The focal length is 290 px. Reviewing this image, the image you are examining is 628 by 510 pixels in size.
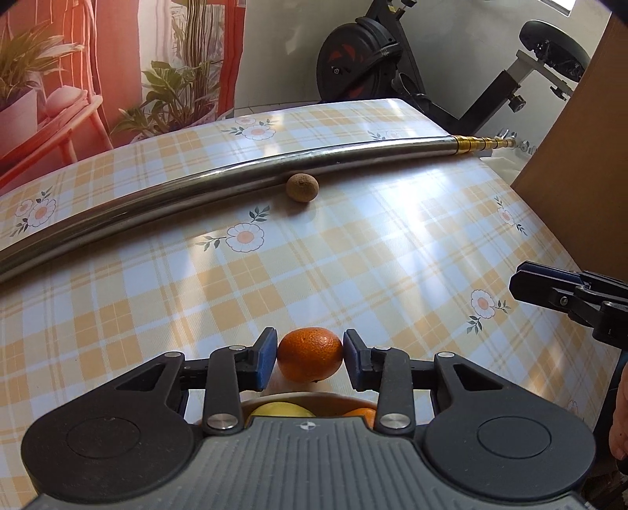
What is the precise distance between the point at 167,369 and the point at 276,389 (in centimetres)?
9.8

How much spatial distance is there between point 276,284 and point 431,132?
37.7cm

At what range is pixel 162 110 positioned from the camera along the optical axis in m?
0.60

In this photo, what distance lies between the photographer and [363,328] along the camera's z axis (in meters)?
0.20

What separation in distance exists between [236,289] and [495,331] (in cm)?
22.2

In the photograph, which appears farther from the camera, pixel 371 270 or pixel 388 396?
pixel 371 270

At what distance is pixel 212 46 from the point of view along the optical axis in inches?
23.34

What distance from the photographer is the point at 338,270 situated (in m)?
0.23

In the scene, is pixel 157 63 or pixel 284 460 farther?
pixel 157 63

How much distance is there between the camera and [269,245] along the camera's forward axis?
0.23 metres

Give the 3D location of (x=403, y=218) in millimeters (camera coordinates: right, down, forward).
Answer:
(93, -47, 272)

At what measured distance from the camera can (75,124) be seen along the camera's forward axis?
384mm

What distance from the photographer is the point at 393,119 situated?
40.5cm

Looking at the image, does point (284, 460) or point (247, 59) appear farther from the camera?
point (247, 59)

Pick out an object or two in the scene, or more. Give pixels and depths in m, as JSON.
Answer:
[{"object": "small brown fruit", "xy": [301, 188], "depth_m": 0.244}, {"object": "yellow fruit", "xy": [283, 410], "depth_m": 0.124}, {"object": "long metal pole", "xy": [236, 177], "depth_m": 0.230}, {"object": "bowl", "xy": [353, 400], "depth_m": 0.143}, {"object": "table", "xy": [353, 255], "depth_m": 0.236}, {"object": "round orange", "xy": [310, 354], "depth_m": 0.134}]

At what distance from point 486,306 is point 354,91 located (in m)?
1.06

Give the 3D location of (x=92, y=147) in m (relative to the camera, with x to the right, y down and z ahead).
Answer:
(-0.458, -0.254, 0.459)

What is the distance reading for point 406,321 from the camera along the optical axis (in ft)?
0.69
